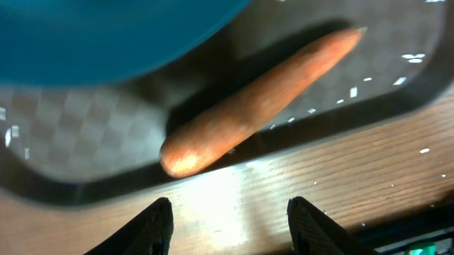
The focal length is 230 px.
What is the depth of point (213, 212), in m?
0.174
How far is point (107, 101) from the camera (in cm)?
13.2
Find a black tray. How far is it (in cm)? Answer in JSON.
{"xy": [79, 159], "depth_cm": 14.3}
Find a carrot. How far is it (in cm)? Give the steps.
Pixel: (228, 123)
Edge pixels: (251, 82), (274, 116)
Size in the image = √((274 − 251)² + (116 − 82)²) = 41 px
Actual size ≈ 2.2 cm
Distance = focal length × actual size ÷ size in the image = 230 × 2.2 ÷ 41 = 12.3 cm
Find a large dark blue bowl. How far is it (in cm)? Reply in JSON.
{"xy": [76, 42], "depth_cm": 11.5}
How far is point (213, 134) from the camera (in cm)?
12.0
